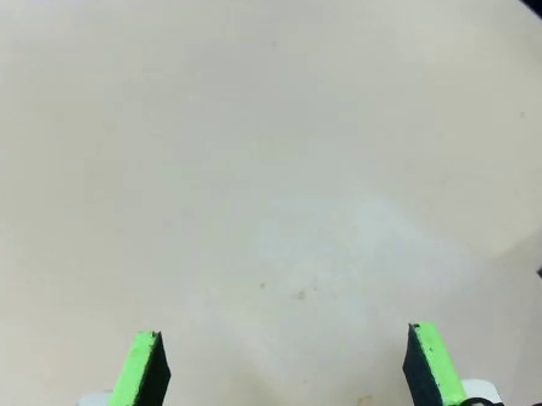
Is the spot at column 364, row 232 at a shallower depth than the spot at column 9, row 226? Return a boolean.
True
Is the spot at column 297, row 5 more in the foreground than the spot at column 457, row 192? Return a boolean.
False
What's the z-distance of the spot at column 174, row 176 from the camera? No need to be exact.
32cm
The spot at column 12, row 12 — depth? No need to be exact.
42cm
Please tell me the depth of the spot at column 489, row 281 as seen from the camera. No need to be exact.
26cm
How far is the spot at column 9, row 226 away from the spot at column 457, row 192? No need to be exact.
35cm
